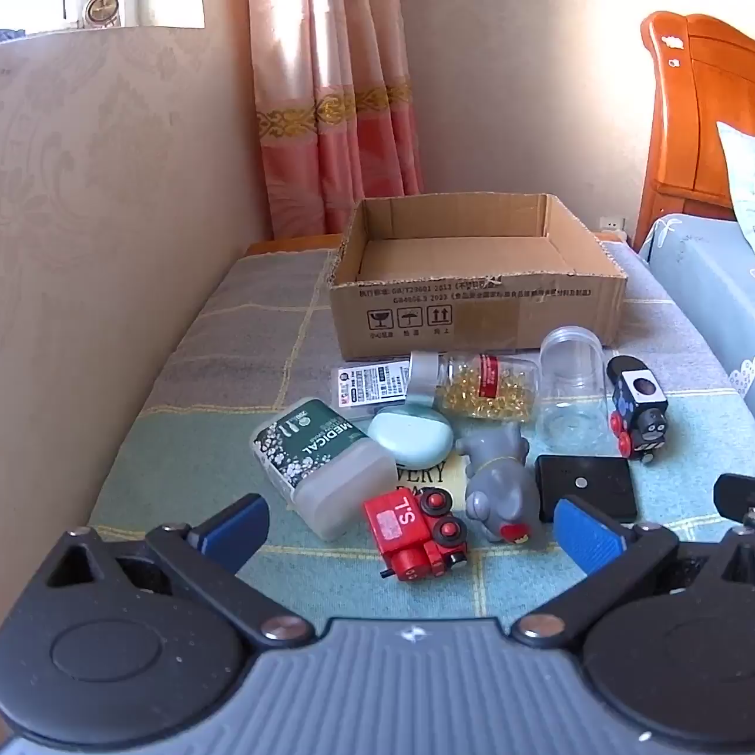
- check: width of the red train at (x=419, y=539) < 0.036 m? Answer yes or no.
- no
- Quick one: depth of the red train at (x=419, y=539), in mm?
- 229 mm
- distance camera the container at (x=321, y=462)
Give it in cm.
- 25.3 cm
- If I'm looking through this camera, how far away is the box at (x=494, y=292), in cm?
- 33.8 cm
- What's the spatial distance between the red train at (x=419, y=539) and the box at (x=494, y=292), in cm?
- 20.3 cm
